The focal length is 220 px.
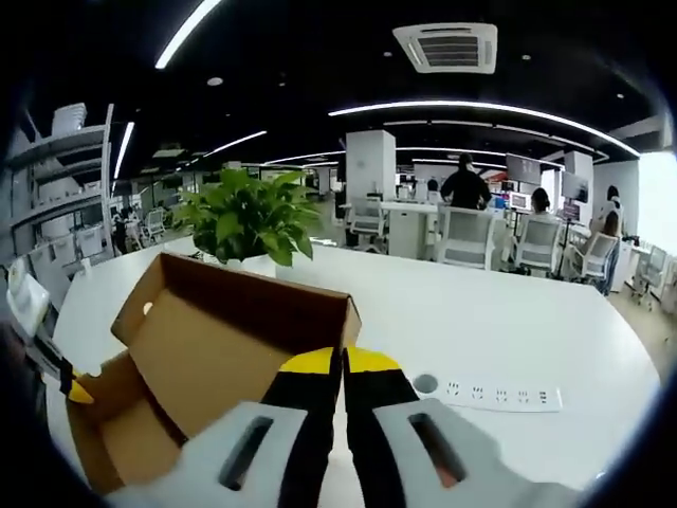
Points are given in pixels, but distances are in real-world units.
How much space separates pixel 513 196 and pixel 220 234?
3152mm

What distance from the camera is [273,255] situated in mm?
477

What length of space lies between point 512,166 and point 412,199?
3145 mm

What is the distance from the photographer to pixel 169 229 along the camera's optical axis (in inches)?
180.97

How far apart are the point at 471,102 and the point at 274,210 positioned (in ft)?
12.242

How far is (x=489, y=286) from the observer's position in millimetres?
577

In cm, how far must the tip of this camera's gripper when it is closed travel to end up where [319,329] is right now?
3.6

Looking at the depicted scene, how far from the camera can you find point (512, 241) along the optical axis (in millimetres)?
2027

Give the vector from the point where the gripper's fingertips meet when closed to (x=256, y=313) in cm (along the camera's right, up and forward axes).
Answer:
(-8.1, 0.2, 4.5)

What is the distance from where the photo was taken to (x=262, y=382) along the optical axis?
0.134m

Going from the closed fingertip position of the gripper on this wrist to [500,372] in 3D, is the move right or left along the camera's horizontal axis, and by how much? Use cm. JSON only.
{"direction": "right", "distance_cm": 26.1}

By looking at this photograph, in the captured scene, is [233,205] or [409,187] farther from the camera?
[409,187]

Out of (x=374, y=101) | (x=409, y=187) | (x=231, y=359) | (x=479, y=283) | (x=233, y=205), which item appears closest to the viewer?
(x=231, y=359)

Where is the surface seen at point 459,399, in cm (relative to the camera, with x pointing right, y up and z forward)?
(17.3, -21.6, 23.5)

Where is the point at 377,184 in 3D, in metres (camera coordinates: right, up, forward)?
(0.899, 1.597, 5.215)

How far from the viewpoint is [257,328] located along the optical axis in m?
0.171

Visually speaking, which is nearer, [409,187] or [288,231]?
[288,231]

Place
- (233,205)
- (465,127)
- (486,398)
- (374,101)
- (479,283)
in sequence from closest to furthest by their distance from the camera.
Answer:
1. (486,398)
2. (233,205)
3. (479,283)
4. (374,101)
5. (465,127)

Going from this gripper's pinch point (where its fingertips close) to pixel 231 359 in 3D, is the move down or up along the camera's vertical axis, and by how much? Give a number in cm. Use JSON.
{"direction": "down", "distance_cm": 3.2}

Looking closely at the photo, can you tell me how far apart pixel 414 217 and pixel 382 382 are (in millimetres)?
2976

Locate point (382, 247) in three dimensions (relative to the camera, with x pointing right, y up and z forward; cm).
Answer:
(64.2, 5.0, 334.9)

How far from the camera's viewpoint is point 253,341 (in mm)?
161

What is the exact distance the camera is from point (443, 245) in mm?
1814

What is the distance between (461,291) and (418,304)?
0.523 feet

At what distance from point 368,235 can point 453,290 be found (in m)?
2.696

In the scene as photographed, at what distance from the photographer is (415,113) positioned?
3809 mm
